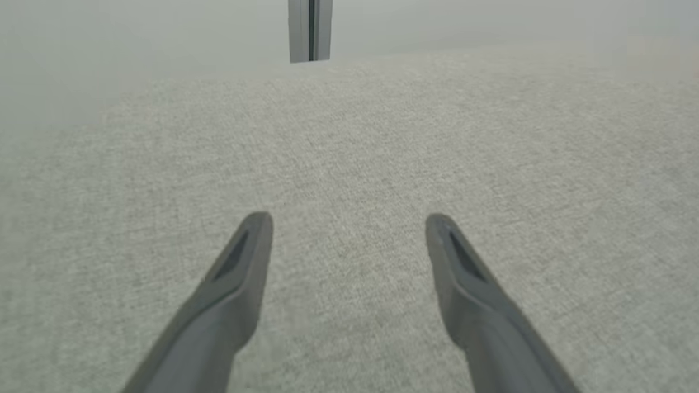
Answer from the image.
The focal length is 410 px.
Please report the distance between the lens and point (431, 163).
Answer:
0.192 m
Estimate the camera's range to point (506, 214).
Answer:
0.167 m
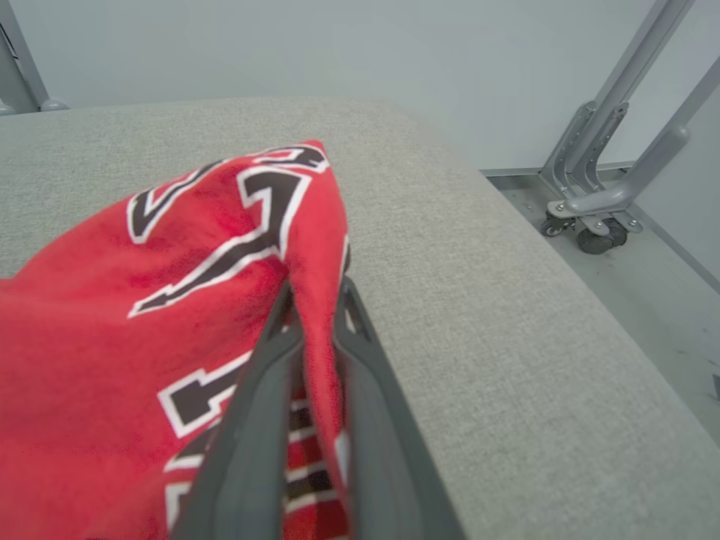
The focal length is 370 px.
Please report the distance between the lens and point (367, 242).
Answer:
0.209 m
Estimate the camera's range to point (696, 502).
Answer:
0.151 m
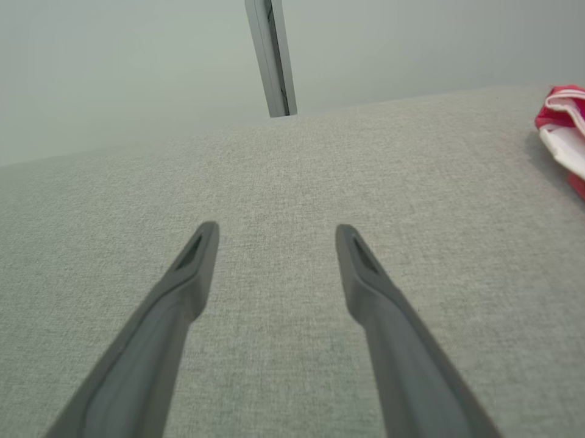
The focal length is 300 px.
Please report the distance between the lens and point (112, 67).
Answer:
0.626 m
Estimate the camera's range to point (556, 319).
Answer:
0.136 m
